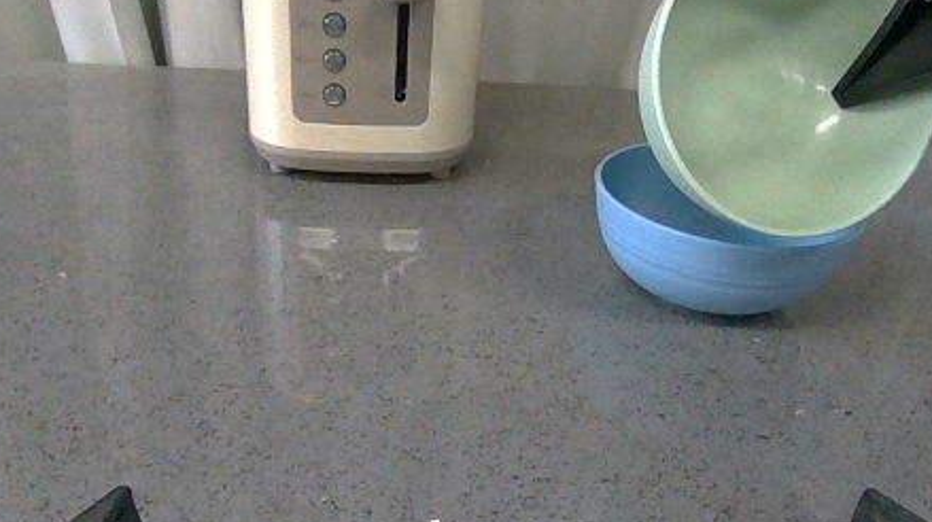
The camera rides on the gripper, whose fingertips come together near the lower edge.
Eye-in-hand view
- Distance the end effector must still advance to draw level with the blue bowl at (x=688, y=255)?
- 28.1 cm along the approach axis.
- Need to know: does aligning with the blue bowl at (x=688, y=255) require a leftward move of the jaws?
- no
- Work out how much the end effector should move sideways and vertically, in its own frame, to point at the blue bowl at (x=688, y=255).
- Go 12.2 cm right and 9.2 cm down.
